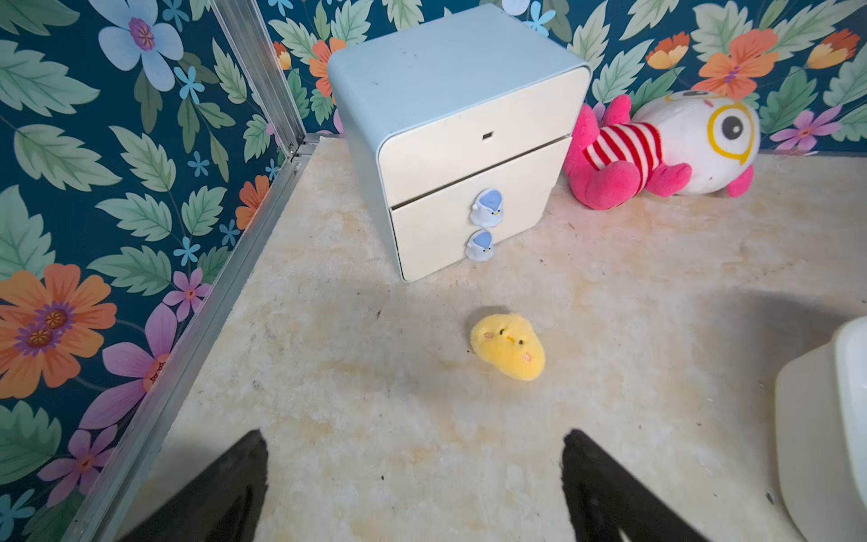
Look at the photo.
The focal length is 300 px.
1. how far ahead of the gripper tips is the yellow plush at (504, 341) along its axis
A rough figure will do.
That'd be 14 centimetres.
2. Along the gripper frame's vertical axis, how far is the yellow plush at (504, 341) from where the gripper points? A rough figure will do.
It's 8 centimetres down.
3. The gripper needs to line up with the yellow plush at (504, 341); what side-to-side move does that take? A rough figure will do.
Estimate: 7 centimetres right.
